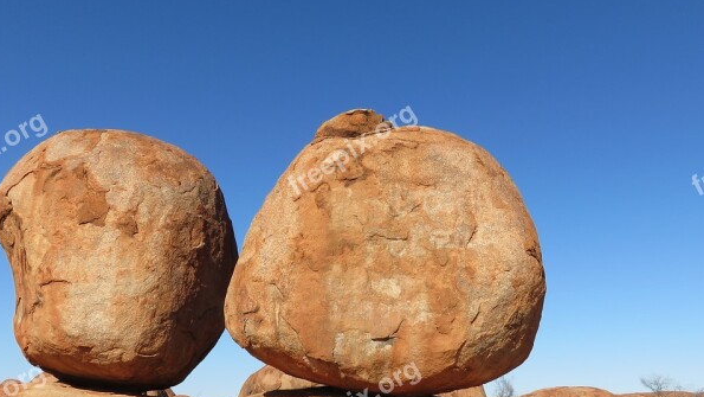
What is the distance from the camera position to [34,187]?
951cm

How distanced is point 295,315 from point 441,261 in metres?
1.72

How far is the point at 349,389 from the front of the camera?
310 inches

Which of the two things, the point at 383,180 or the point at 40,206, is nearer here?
the point at 383,180

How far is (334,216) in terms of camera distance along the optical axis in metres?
7.57

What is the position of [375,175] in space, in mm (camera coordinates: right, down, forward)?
(274, -256, 7656)

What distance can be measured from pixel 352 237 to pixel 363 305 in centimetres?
76

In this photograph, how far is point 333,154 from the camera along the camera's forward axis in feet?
25.5

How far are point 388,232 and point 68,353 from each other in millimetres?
4702

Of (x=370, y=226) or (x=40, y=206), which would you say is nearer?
(x=370, y=226)

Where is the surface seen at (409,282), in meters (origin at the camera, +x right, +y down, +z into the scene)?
(0.64, 0.92, 7.33)

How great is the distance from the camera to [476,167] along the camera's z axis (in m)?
7.71

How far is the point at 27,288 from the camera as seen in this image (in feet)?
31.0

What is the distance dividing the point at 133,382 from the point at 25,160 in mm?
3572

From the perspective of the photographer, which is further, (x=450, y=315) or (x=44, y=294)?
(x=44, y=294)

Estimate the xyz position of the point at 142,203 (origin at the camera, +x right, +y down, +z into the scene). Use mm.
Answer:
(-2794, 64, 9115)

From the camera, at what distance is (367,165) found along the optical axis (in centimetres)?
770

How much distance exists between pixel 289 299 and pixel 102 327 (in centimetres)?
292

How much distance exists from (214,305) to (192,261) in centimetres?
94

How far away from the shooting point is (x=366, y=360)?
729 centimetres

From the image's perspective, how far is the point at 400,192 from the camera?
757 centimetres
